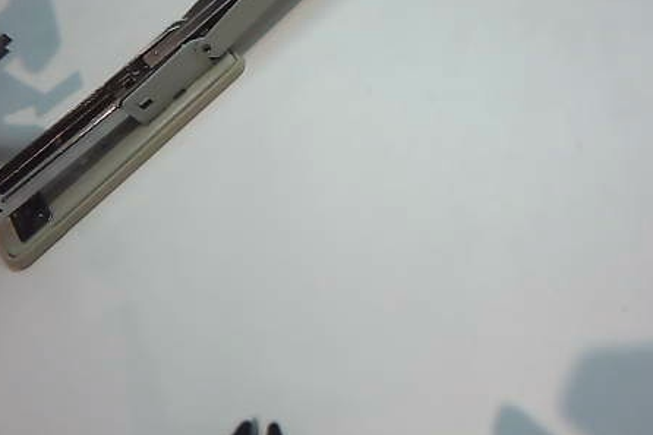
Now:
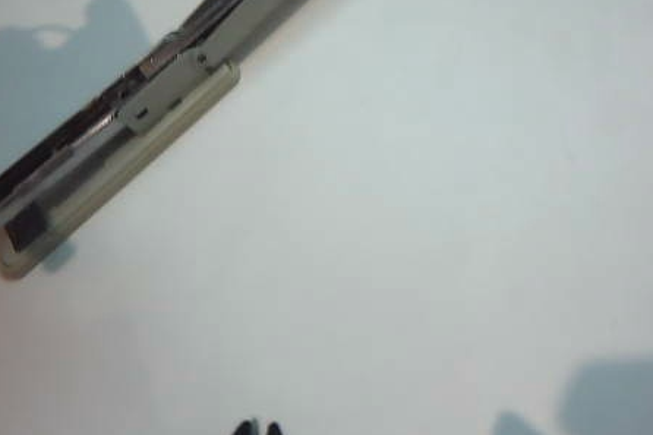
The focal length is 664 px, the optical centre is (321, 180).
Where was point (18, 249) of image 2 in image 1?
[23, 239]
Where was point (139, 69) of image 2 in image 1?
[143, 59]
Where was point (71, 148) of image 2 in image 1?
[75, 138]
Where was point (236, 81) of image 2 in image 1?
[241, 71]
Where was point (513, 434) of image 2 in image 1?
[513, 426]
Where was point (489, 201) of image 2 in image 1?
[492, 191]
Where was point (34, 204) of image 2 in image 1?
[39, 194]
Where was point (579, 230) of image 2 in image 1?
[582, 221]
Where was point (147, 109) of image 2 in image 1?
[151, 99]
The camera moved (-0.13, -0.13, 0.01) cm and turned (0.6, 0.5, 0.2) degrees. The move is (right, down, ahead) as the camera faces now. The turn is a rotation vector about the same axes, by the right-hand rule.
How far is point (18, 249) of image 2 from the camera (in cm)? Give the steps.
Match in image 1: (23, 239)
Lens distortion: small
With the camera's turn undone = (23, 239) rotated by (-0.6, -0.5, -0.2) degrees = (16, 247)
Parallax in x = 16 − 18 = -2 px, too small to triangulate
Estimated depth ≈ 34.2 cm
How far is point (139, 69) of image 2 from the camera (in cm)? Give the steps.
Match in image 1: (143, 59)
Lens distortion: small
With the camera's turn undone = (143, 59) rotated by (-0.6, -0.5, -0.2) degrees = (137, 67)
Parallax in x = 137 − 139 = -2 px, too small to triangulate
Estimated depth ≈ 33.2 cm
